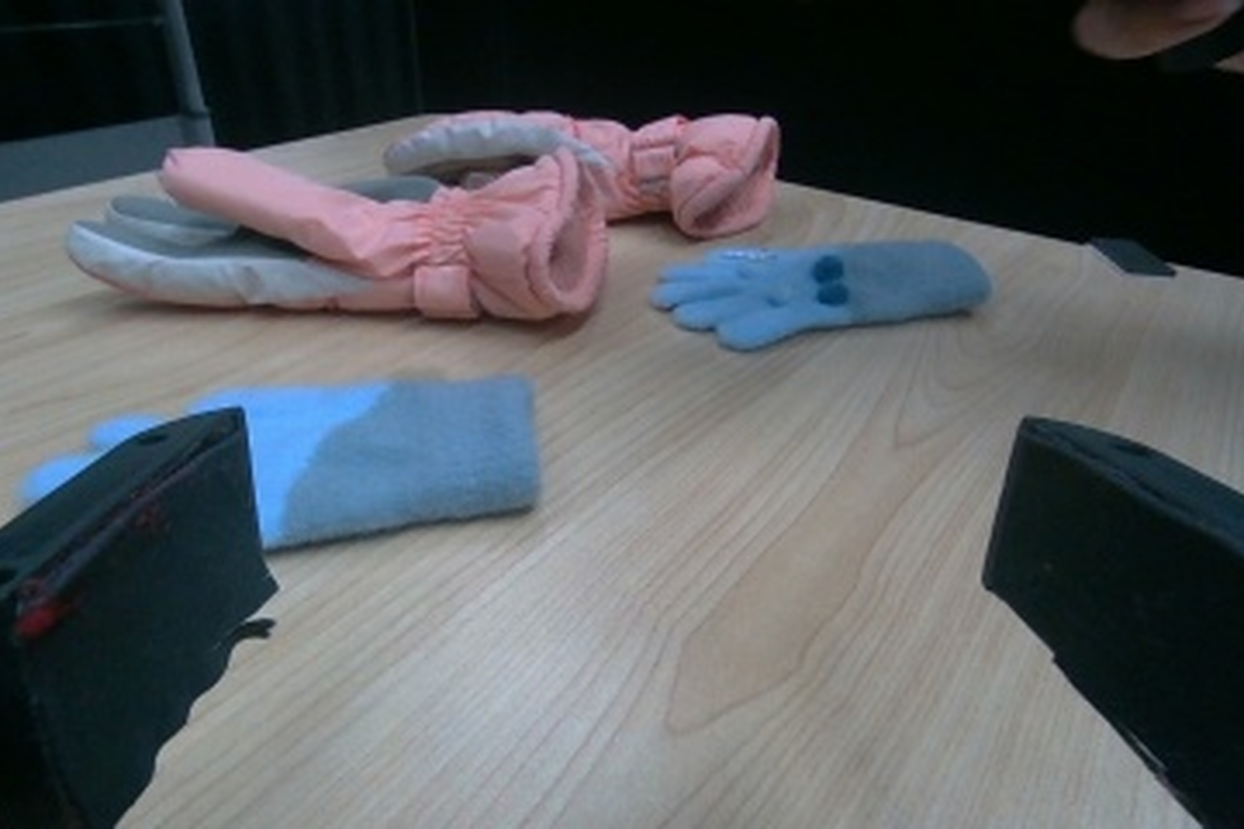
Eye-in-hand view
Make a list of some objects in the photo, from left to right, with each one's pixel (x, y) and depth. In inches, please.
- blue knit glove: [330, 464], 7.8 in
- pink winter glove: [530, 243], 10.0 in
- pink winter glove: [717, 174], 13.9 in
- blue knit glove: [751, 298], 11.8 in

